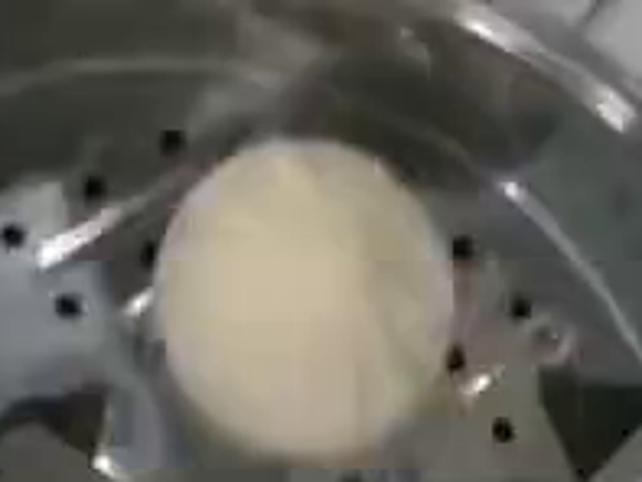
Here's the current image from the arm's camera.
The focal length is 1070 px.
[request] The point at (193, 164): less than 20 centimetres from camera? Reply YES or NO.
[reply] NO
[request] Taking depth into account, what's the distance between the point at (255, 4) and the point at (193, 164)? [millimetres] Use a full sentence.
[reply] The real-world distance between the point at (255, 4) and the point at (193, 164) is approximately 54 millimetres.
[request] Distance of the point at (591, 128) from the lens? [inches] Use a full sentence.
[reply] The point at (591, 128) sits 9.7 inches from the camera.
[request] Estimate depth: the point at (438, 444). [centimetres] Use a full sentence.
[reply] Relative to the camera, the point at (438, 444) sits at a depth of 28.5 centimetres.
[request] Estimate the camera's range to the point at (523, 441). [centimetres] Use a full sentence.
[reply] The point at (523, 441) lies at roughly 28.9 centimetres from the camera.
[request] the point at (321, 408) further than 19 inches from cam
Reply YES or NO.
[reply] NO
